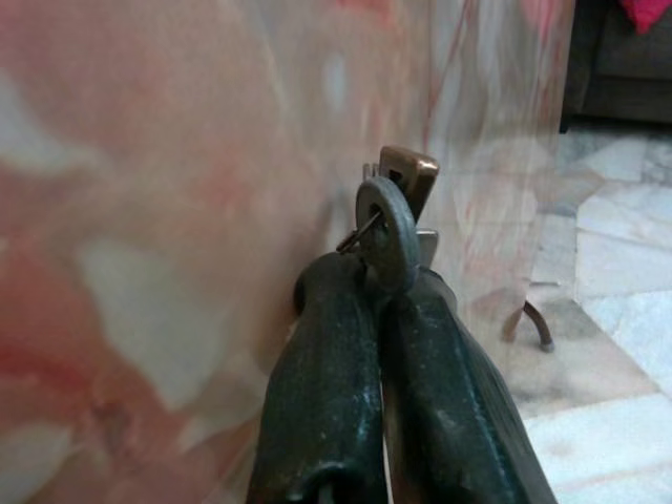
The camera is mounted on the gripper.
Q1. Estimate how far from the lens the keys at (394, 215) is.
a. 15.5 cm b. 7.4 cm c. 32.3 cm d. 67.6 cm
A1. b

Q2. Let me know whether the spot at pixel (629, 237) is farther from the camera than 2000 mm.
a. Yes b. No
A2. b

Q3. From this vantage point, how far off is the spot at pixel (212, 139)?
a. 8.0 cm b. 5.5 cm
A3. a

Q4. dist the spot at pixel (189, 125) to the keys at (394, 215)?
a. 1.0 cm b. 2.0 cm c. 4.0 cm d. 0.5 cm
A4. c

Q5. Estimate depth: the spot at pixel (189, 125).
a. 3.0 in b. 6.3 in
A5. a

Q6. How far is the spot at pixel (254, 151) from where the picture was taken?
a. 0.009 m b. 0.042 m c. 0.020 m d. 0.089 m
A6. d

